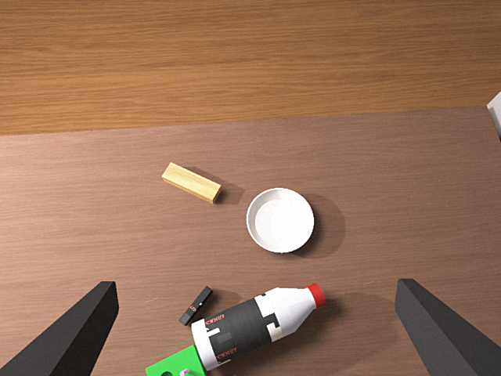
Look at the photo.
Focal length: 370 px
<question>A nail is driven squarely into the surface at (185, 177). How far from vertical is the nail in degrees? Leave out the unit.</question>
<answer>0</answer>
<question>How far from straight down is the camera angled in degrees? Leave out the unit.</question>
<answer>22</answer>
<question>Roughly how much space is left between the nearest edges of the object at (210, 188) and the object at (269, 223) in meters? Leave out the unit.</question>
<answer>0.051</answer>
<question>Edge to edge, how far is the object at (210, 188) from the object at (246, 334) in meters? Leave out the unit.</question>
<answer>0.144</answer>
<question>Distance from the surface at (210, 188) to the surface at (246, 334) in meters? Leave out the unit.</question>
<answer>0.202</answer>
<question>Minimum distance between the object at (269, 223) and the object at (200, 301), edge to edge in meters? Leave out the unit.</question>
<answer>0.083</answer>
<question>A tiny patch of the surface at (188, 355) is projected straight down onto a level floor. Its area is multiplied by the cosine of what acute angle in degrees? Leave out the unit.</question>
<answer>0</answer>
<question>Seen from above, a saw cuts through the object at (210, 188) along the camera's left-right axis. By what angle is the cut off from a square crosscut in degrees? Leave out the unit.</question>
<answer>65</answer>
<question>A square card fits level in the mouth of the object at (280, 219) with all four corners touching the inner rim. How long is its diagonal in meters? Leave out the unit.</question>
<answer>0.088</answer>
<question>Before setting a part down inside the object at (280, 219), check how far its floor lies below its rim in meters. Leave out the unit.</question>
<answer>0.014</answer>
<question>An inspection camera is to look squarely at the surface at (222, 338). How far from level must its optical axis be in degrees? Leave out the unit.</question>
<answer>85</answer>
